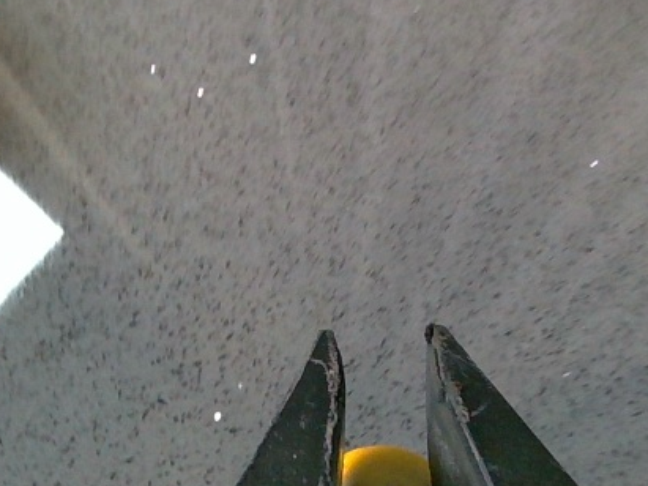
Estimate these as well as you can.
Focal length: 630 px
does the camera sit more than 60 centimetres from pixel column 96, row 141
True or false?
false
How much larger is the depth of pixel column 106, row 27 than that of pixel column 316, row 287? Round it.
7 centimetres
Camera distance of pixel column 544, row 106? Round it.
30 centimetres
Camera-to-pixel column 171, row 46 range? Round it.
33 centimetres
